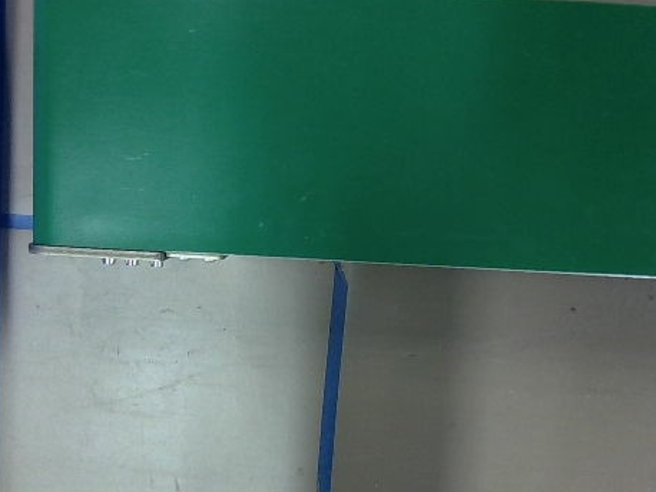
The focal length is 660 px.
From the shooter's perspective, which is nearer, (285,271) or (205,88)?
(205,88)

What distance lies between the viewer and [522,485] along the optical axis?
47.5cm

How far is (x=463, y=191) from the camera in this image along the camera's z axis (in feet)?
1.274

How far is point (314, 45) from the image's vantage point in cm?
37.9

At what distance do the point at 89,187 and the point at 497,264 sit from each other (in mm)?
239

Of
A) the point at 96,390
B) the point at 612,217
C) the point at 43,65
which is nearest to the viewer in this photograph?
the point at 43,65

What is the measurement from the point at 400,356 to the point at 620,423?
0.163 m

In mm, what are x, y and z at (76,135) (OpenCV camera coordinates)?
(-143, -63, 374)

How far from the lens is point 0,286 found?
17.58 inches

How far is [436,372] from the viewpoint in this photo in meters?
0.466

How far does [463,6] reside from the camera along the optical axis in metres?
0.381

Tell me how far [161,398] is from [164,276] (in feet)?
0.285

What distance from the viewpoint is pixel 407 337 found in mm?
464

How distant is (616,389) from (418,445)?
0.469ft

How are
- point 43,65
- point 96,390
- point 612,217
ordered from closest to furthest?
point 43,65 < point 612,217 < point 96,390

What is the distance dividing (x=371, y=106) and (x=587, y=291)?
8.15 inches

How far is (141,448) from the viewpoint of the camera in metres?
0.459

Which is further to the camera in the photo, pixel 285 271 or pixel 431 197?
pixel 285 271

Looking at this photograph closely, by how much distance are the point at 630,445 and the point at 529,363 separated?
0.095 metres

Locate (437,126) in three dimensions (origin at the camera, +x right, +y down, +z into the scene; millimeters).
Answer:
(62, -67, 386)

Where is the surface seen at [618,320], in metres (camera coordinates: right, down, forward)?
(0.200, 0.052, 0.470)

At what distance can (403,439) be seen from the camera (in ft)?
1.537
